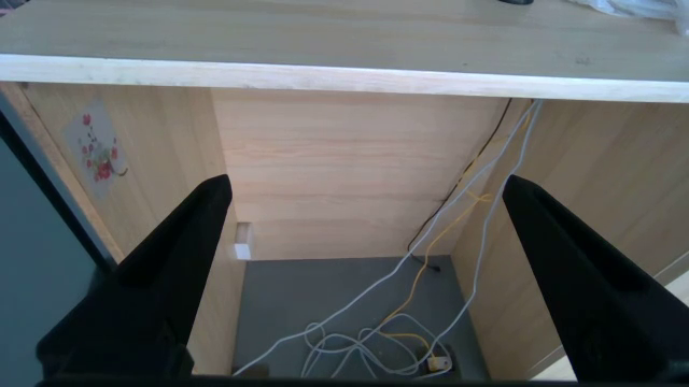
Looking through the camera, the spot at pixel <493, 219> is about 1.009 meters away.
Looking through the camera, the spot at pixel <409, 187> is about 1.022 meters away.
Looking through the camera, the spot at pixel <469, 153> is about 0.948 meters away.
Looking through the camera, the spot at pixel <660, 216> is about 0.574 meters away.
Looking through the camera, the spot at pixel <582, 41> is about 0.320 meters away.
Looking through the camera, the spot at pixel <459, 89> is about 0.251 meters away.
